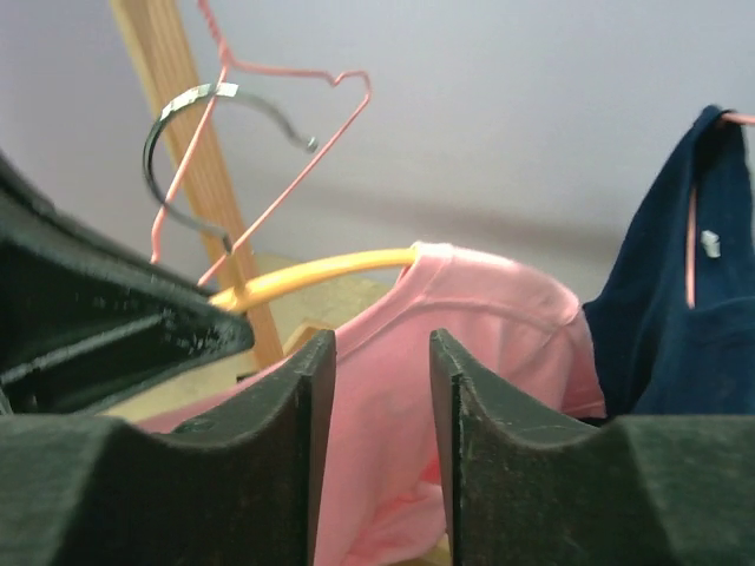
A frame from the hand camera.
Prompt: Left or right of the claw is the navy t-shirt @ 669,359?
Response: For the navy t-shirt @ 669,359, it's right.

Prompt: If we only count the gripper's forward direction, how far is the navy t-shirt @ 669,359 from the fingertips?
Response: Approximately 63 mm.

